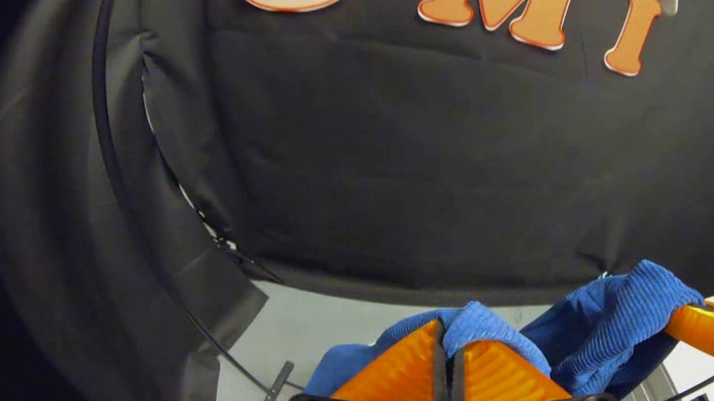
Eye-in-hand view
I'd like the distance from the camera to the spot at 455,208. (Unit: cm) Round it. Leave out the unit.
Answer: 81
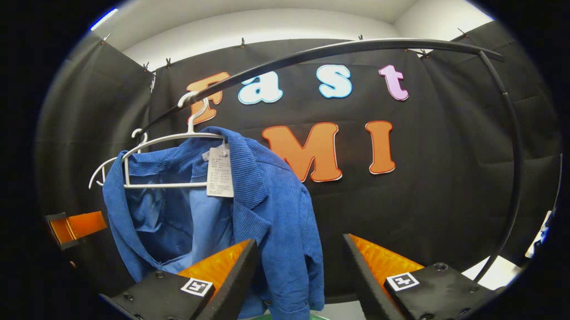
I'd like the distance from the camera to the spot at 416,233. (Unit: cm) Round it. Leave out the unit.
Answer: 81
